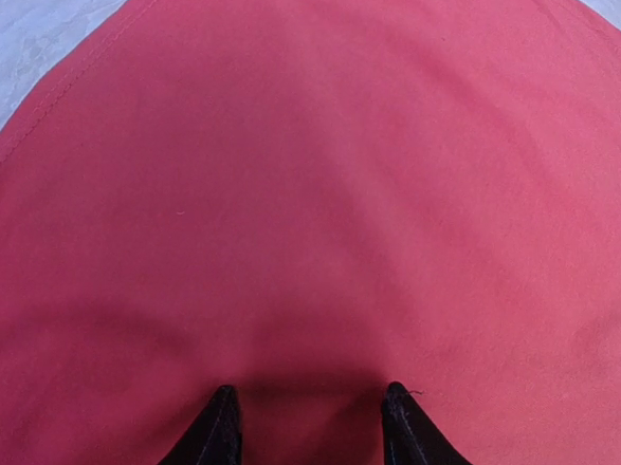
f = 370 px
Could you estimate how far the red fabric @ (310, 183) is from the camera, in cm? Round it.
12
does the gripper's pointing line pass within 2.5 cm of the red fabric
No
